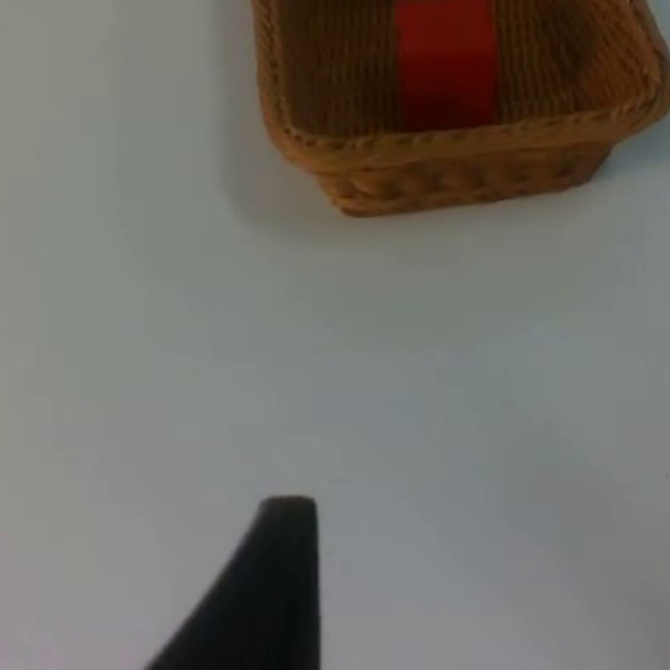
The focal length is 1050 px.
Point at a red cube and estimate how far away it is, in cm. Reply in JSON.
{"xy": [444, 31], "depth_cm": 52.8}
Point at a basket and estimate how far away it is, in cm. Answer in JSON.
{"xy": [588, 77], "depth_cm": 55.5}
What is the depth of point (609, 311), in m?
0.490
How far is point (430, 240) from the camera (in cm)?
52.4
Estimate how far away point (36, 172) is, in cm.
57.0
